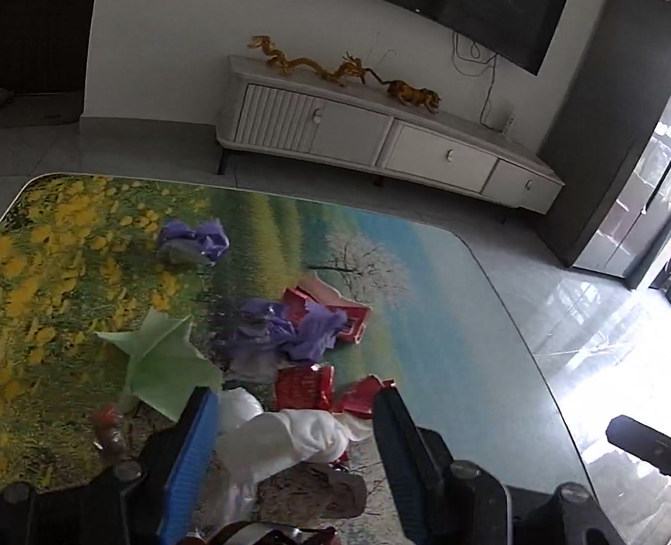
foreground pick, point 578,44 vs point 396,277	Point 396,277.
point 12,109 depth value	4 ft.
point 271,130 z-depth	4 ft.
point 4,55 distance from lens	4 ft.
